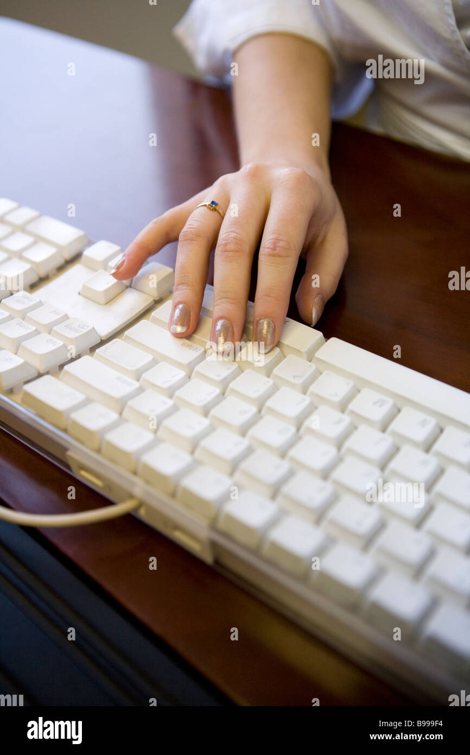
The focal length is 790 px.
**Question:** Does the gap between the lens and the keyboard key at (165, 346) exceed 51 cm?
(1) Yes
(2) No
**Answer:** (2)

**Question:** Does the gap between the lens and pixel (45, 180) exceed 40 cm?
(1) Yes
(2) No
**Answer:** (1)

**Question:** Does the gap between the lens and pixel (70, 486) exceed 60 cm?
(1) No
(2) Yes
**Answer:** (1)

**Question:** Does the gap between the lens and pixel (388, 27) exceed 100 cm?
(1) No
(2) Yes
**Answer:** (1)

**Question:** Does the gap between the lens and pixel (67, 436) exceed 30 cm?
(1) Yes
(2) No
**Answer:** (1)

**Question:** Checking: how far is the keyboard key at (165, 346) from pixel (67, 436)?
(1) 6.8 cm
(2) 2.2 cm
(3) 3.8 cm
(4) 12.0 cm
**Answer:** (1)

